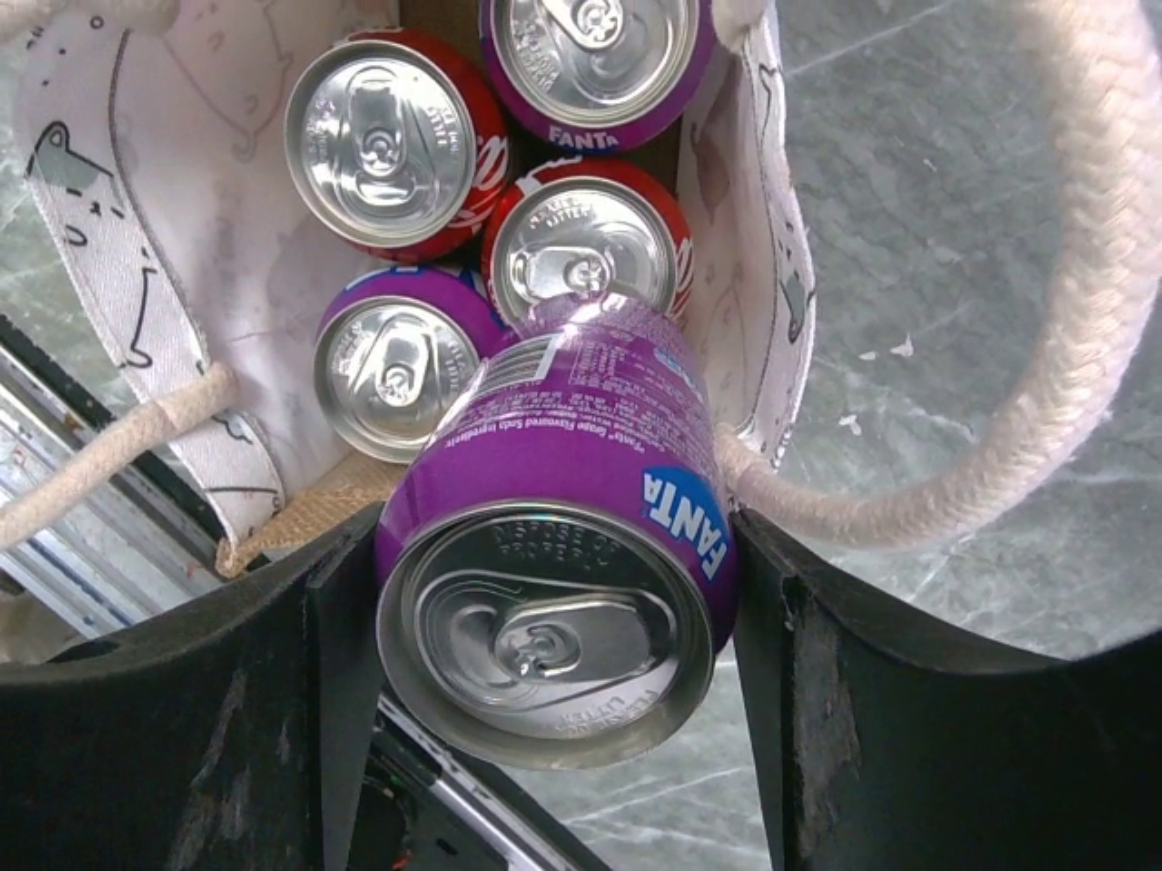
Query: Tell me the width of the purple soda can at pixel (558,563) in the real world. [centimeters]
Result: 5.7 cm
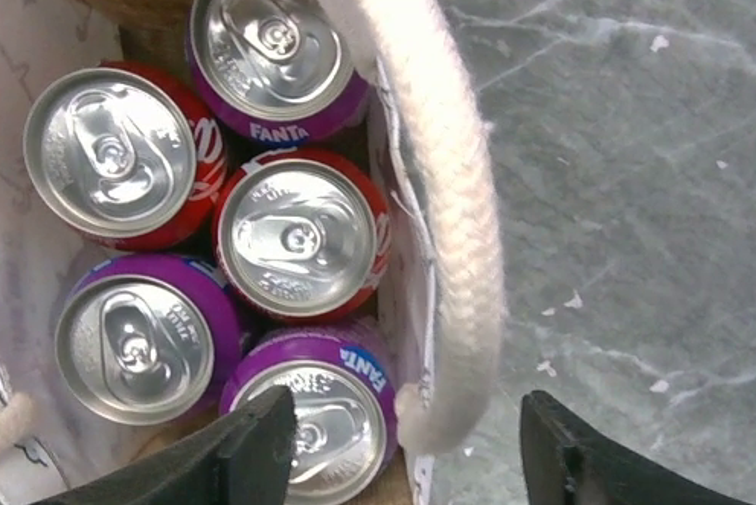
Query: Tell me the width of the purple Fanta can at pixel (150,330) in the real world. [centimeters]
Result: 6.4 cm
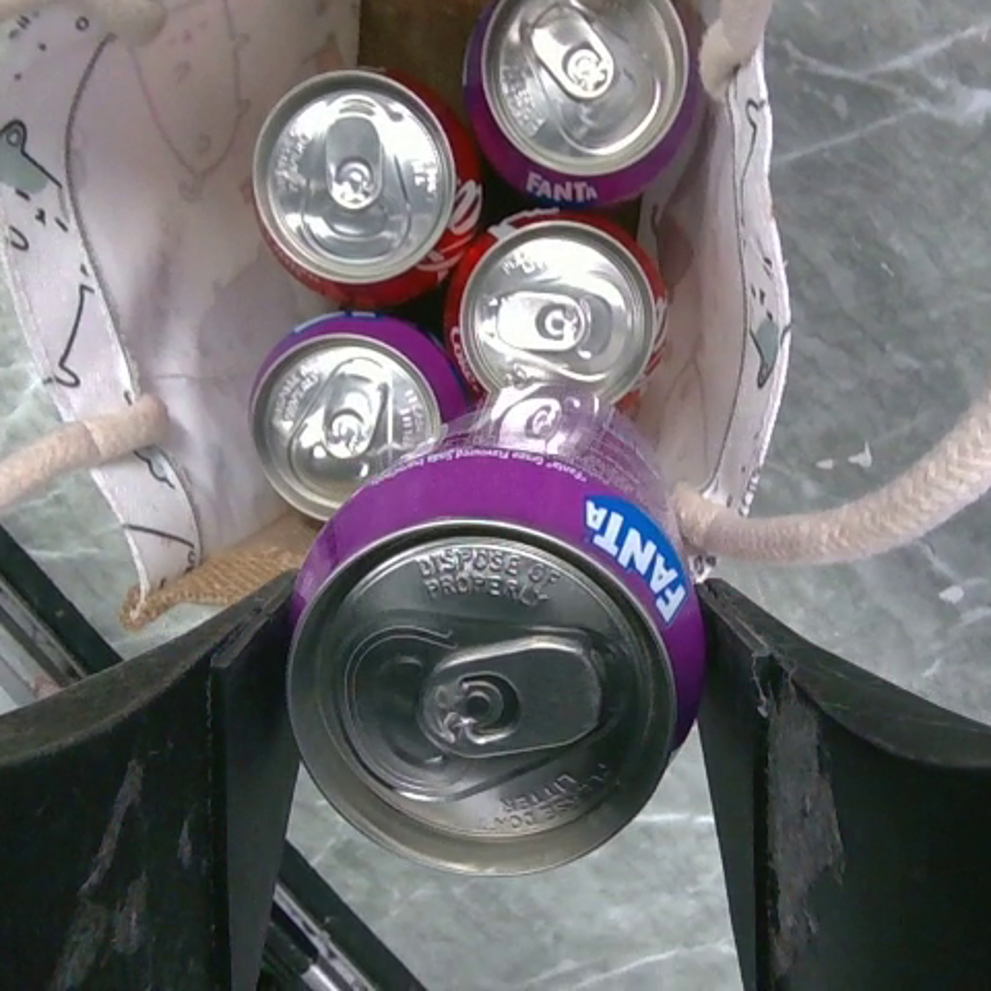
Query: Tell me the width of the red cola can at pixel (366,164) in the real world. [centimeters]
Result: 6.1 cm
